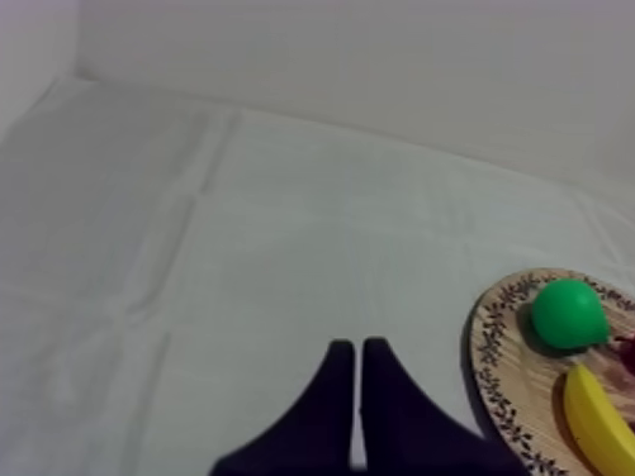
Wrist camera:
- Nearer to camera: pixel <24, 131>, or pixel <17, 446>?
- Pixel <17, 446>
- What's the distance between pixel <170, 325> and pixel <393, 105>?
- 46.4 cm
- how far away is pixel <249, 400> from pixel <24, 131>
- 43.5 cm
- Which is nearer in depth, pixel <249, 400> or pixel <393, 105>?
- Pixel <249, 400>
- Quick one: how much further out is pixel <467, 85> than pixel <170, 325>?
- 30.7 cm
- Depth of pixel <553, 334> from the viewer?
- 38.7 cm
